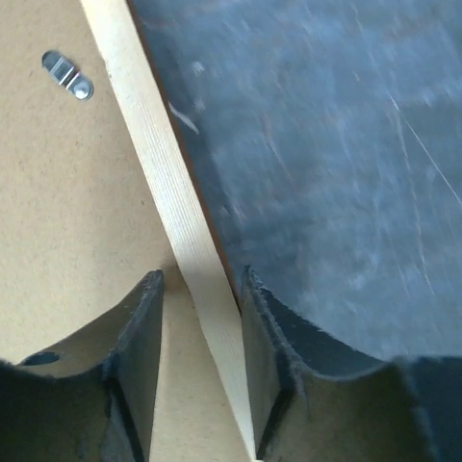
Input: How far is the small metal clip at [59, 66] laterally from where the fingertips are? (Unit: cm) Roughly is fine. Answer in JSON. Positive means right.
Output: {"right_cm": -5}
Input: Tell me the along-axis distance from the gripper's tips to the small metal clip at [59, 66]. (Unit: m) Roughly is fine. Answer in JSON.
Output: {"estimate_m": 0.07}
